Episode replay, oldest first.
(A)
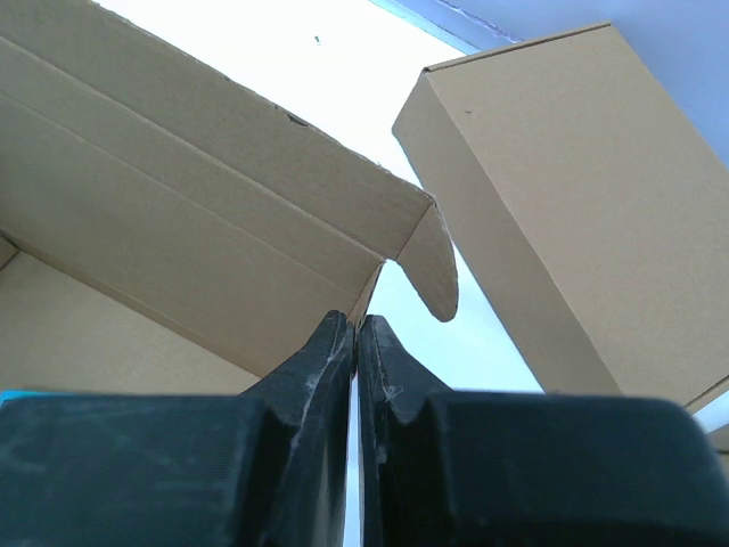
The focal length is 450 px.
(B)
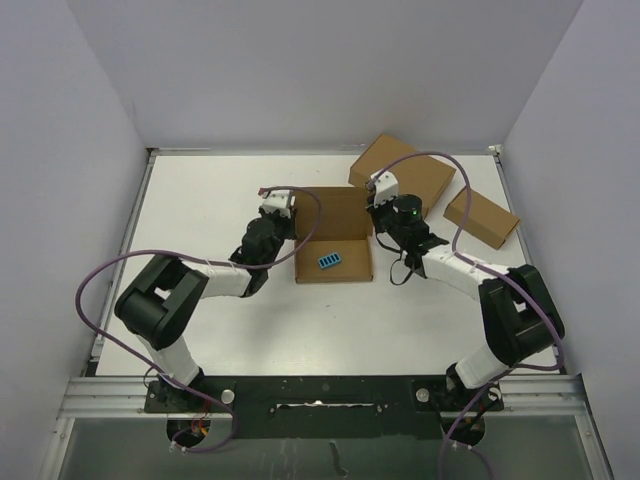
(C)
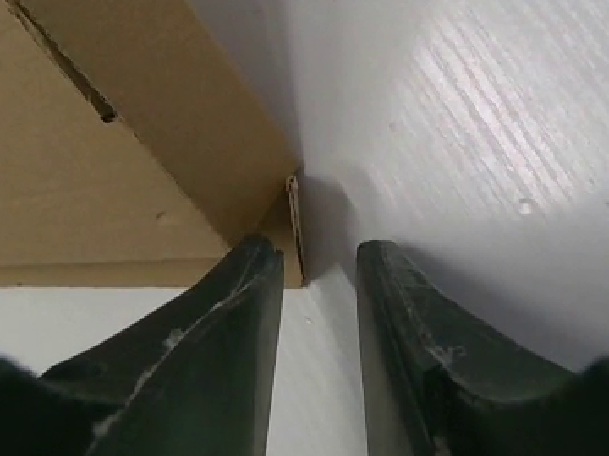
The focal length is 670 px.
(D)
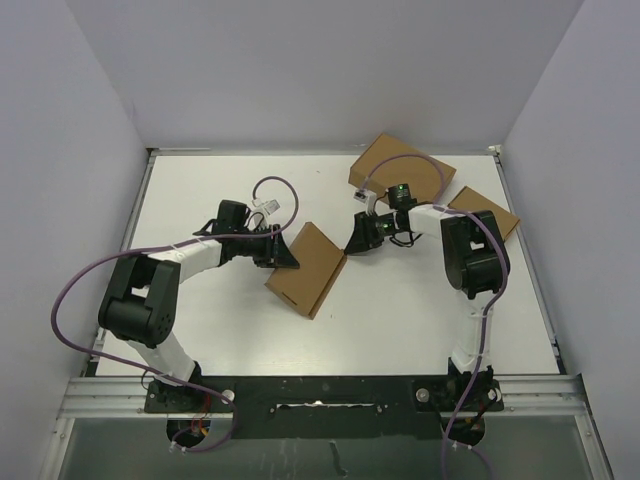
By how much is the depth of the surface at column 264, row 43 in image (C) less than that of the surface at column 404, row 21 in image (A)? 0.232m
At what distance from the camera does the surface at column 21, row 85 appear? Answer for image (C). 0.136m
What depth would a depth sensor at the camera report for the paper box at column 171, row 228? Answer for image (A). 0.178m
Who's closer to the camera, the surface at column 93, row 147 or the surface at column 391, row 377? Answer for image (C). The surface at column 391, row 377
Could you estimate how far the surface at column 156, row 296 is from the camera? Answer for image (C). 0.217m
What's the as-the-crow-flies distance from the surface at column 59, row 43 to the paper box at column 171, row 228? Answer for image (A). 0.070m
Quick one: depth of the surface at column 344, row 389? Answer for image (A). 0.095m
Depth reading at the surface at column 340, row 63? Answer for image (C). 0.154m
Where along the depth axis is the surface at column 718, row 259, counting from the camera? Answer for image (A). 0.288m
